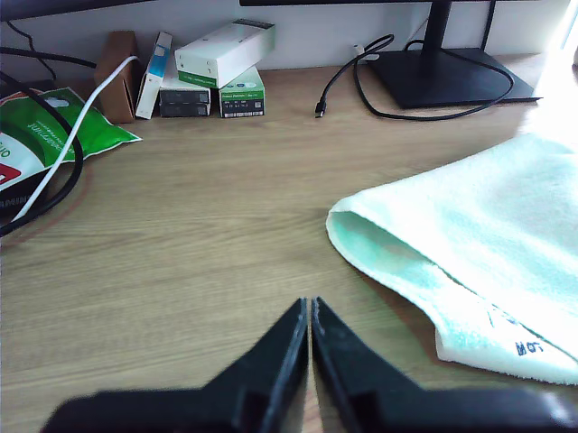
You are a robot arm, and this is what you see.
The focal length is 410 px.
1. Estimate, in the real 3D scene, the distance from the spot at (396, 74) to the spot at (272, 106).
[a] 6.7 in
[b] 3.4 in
[a]
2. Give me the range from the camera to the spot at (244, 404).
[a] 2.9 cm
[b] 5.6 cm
[b]
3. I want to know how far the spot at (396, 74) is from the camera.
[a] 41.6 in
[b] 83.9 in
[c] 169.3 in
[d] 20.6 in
[d]
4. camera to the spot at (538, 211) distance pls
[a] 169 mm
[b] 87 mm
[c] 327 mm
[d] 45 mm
[c]
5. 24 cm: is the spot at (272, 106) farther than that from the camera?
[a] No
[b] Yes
[b]
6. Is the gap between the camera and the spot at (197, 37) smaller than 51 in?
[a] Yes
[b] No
[a]
